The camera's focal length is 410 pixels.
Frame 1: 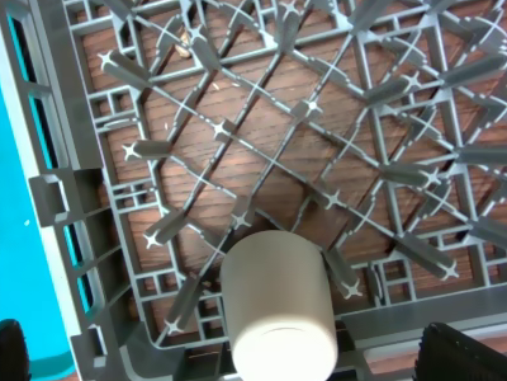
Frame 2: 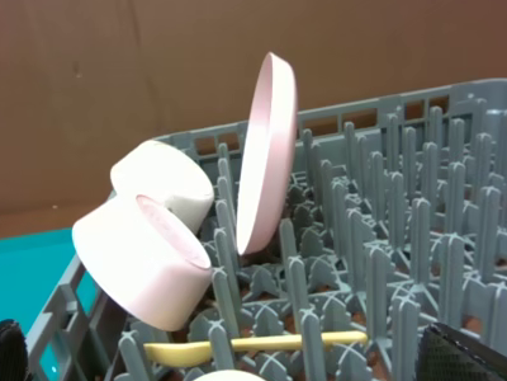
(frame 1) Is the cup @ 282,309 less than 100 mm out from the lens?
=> No
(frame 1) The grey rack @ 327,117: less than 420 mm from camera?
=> Yes
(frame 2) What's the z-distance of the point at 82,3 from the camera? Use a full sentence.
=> Measured from the camera, the point at 82,3 is 538 mm away.
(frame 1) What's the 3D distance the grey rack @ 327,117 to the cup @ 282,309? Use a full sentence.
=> The distance of the grey rack @ 327,117 from the cup @ 282,309 is about 153 mm.
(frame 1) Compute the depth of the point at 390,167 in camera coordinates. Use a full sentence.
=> From where the picture was taken, the point at 390,167 is about 298 mm away.
